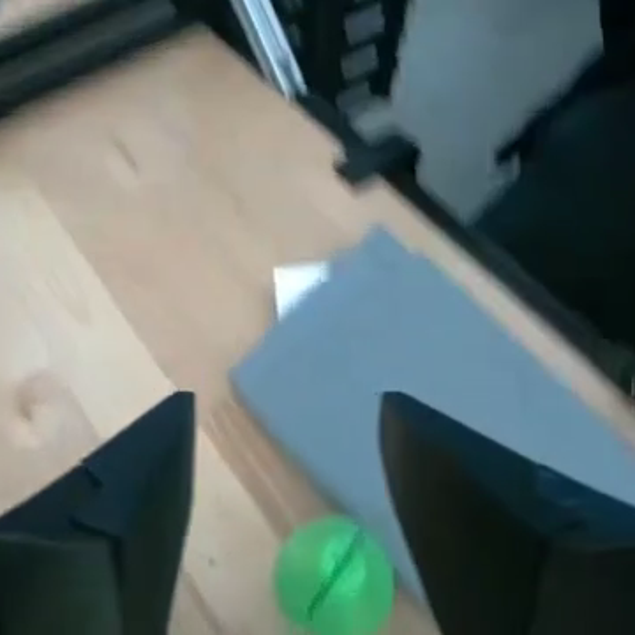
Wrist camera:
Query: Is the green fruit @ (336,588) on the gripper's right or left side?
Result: right
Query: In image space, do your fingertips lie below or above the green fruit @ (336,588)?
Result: above
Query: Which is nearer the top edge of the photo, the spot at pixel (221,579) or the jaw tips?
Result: the jaw tips
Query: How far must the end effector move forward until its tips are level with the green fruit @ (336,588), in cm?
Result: 6.2
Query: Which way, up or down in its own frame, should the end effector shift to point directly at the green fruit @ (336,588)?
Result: down
